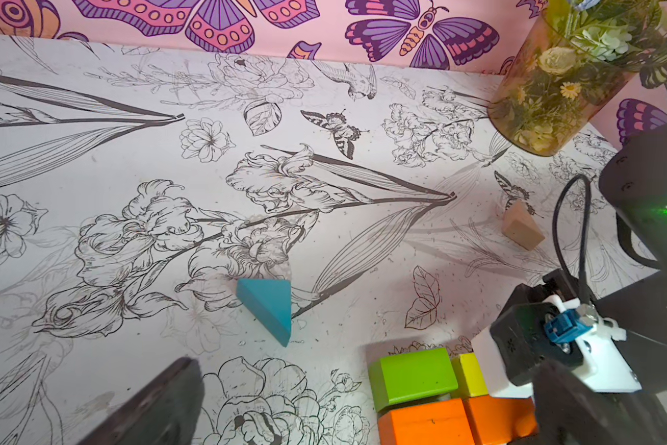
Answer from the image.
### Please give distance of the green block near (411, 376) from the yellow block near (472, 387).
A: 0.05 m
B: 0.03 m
A: 0.05 m

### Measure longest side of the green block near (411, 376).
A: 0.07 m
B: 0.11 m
A: 0.07 m

